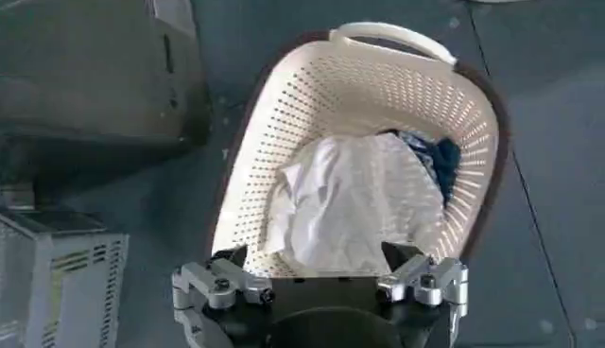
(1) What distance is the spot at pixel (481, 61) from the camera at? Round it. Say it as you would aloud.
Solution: fifty-eight centimetres
